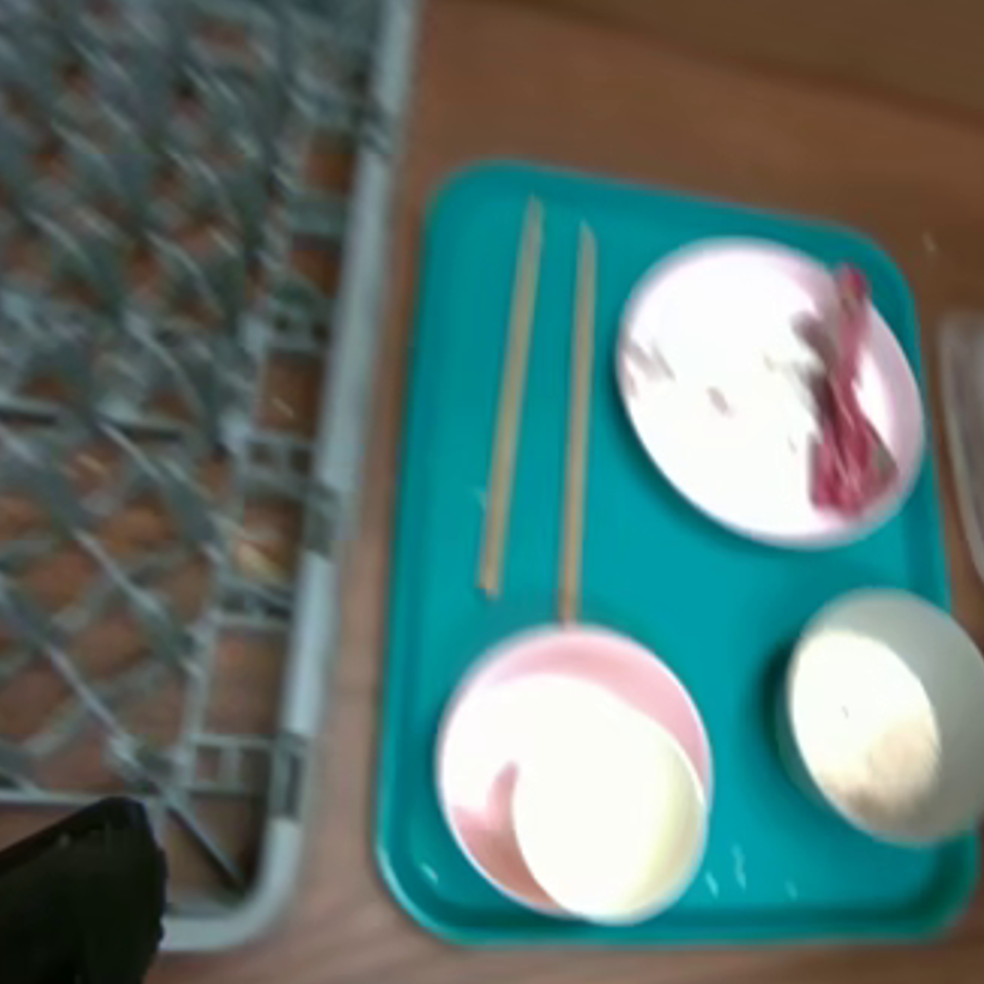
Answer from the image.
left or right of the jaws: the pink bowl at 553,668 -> left
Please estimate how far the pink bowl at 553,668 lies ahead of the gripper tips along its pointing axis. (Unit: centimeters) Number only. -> 29.1
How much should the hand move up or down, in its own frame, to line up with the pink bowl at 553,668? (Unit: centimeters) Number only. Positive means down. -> 18.6
